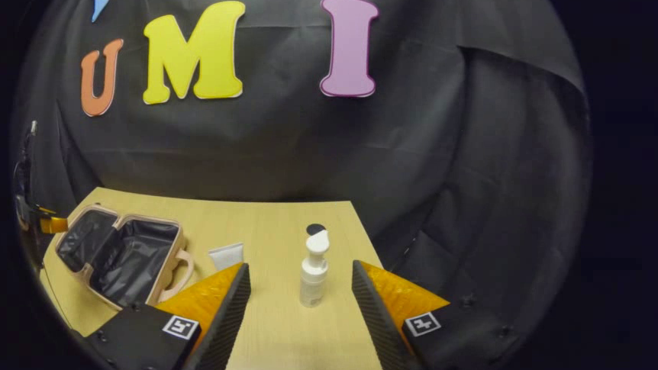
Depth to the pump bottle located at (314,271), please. approx. 39.7cm
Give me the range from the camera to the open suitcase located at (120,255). approx. 44.2cm
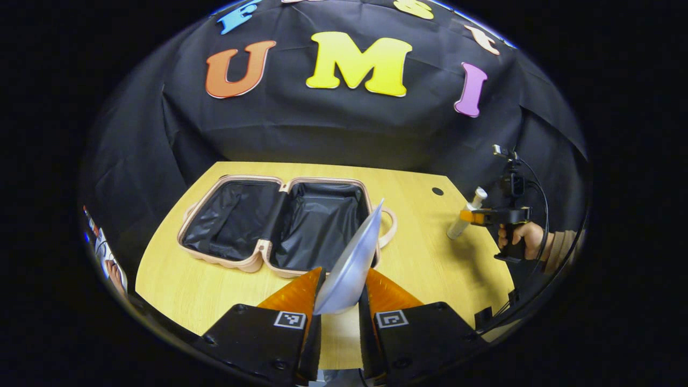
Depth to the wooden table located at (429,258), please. approx. 37.5cm
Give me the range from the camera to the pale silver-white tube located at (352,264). approx. 9.5cm
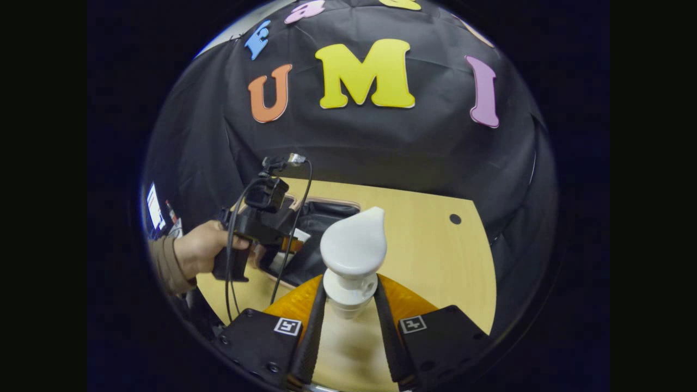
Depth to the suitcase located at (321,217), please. approx. 60.1cm
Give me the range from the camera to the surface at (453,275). approx. 39.5cm
